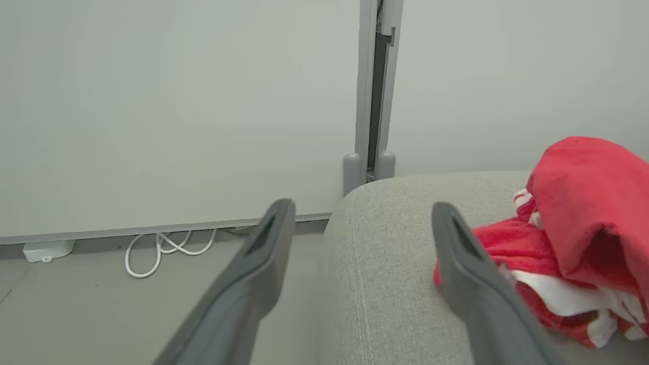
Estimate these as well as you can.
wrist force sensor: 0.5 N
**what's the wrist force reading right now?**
The wrist force sensor reads 0.5 N.

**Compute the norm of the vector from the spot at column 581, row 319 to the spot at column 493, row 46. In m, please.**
I get 0.583 meters.

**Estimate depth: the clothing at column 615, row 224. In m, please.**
About 0.171 meters.

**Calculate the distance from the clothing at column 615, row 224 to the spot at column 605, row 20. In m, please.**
0.693 meters

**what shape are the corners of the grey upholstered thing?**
The visible corner is rounded, with no sharp edge.

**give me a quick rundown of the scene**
The gripper is open over a grey padded surface with a crumpled red and white cloth on its right side. Pale panels stand behind it with a vertical gap between them. A white cable lies on the grey floor to the left.

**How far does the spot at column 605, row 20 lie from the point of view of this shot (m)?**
That's 0.622 meters.

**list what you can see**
A crumpled red and white cloth, a grey fabric seat, pale panels, a white cable, a small white box on the floor and two gripper fingers.

